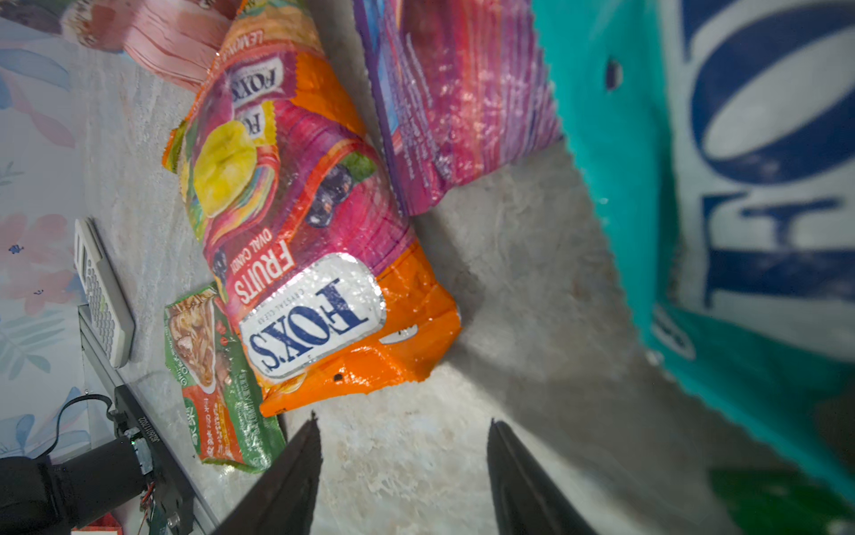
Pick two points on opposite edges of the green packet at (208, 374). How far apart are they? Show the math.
Actual size ≈ 13.6 cm
Edge pixels: (175, 302), (252, 471)
Size in pixels = sqrt((252 - 175)^2 + (471 - 302)^2) = 186 px
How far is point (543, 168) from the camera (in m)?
0.090
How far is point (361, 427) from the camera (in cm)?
14.8
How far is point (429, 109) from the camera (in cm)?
8.6
